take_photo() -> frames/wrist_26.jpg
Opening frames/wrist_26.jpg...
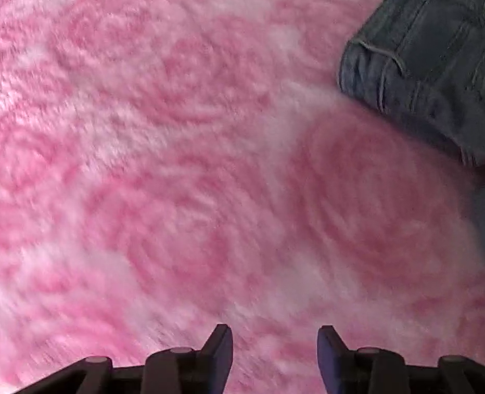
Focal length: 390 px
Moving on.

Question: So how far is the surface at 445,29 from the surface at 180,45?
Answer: About 23.6 cm

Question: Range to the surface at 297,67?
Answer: About 29.2 cm

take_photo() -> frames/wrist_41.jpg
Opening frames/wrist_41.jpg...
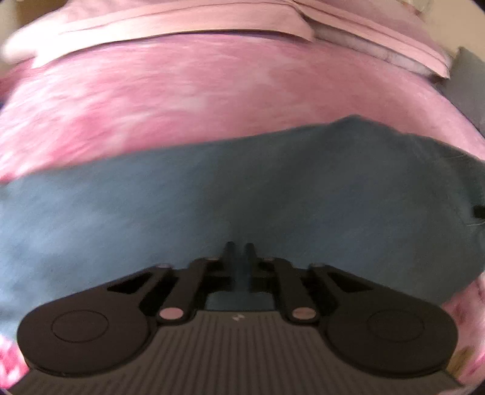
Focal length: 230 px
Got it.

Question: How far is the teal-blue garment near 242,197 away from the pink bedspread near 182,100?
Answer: About 19.8 cm

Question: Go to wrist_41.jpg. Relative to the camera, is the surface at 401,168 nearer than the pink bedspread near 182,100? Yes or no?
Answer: Yes

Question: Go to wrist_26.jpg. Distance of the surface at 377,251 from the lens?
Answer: About 23.3 cm

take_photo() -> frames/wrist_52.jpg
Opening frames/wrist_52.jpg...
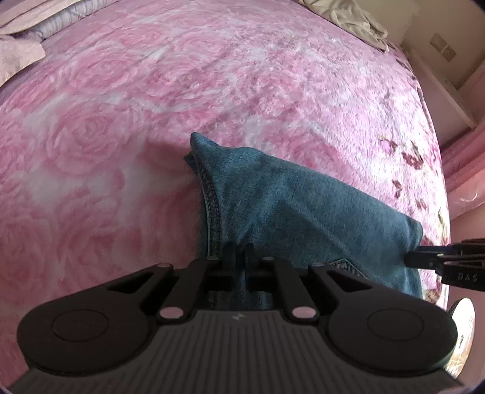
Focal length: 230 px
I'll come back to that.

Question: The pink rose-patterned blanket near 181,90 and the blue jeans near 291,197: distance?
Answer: About 19.2 cm

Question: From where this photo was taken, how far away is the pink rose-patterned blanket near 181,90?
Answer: About 25.5 cm

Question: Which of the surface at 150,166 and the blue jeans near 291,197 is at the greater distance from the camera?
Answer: The surface at 150,166

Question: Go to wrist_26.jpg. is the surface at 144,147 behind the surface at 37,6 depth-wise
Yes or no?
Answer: No

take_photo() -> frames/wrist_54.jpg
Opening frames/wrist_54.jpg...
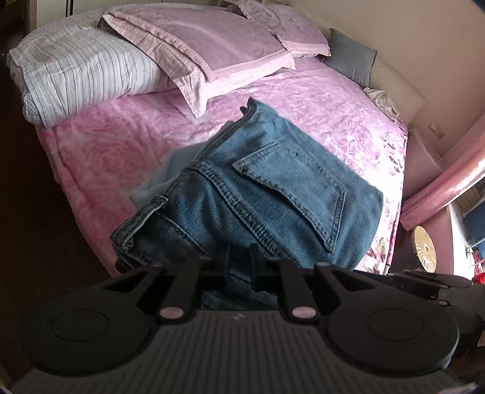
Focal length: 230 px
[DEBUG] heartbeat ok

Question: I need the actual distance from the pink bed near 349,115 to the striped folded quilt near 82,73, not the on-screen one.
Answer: About 109.1 cm

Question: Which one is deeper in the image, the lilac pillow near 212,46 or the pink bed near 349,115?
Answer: The pink bed

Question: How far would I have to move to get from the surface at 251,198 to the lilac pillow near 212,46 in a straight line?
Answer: About 56.5 cm

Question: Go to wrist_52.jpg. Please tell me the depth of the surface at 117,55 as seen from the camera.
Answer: About 27.3 cm

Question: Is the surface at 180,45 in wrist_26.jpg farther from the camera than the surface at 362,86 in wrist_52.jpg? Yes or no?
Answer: No

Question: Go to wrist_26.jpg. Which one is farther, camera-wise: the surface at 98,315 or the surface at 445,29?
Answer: The surface at 445,29

